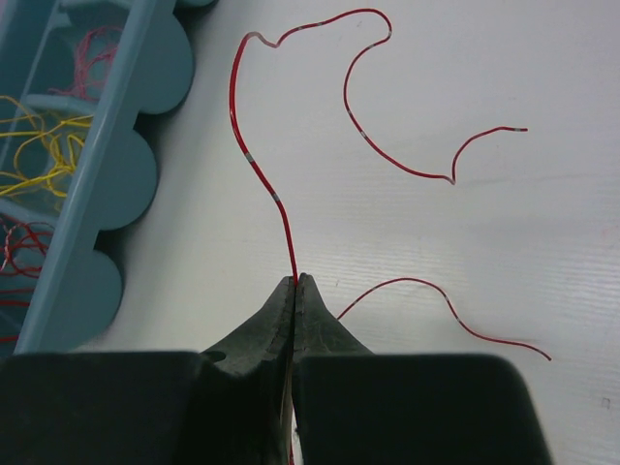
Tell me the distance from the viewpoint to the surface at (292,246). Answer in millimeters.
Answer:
296 mm
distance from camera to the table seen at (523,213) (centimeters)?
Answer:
23.1 cm
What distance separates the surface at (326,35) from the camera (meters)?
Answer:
0.332 m
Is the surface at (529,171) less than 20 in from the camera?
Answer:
Yes
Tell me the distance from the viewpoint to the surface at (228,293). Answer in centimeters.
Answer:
32.7 cm
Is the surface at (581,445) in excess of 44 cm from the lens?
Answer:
No
